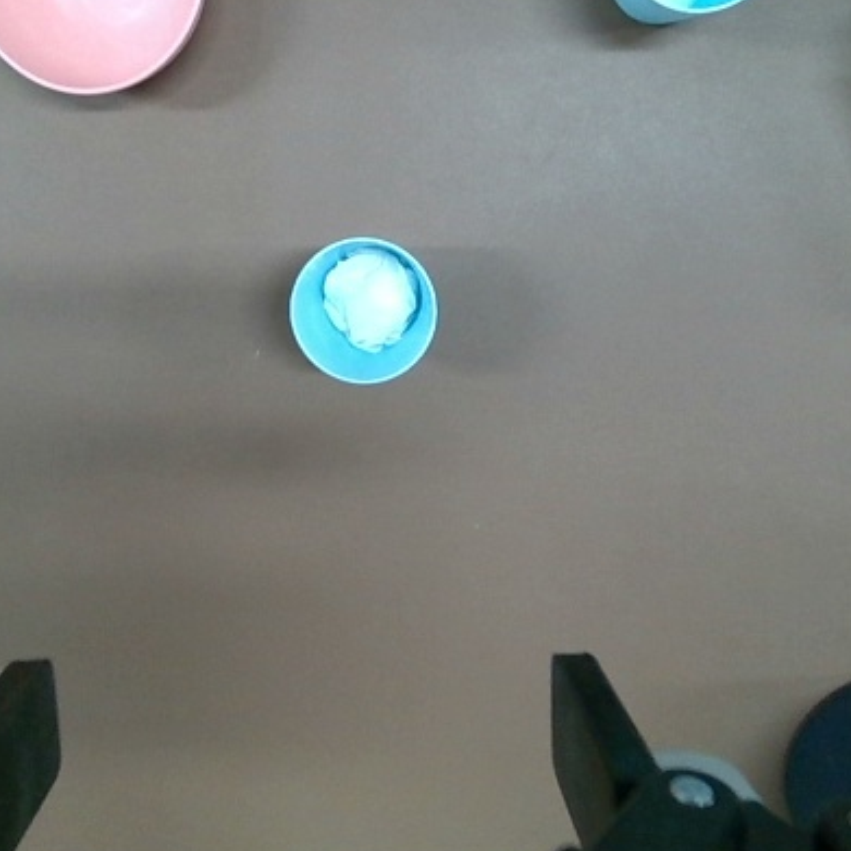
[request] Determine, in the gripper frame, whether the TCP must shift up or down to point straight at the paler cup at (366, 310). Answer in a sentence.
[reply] To aim directly at the paler cup at (366, 310), the end effector must shift, in its own frame, up.
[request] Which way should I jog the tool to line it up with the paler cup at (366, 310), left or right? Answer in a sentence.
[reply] With respect to the fingers, the paler cup at (366, 310) is located on the right.
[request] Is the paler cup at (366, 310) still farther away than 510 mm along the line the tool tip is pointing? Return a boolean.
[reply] false
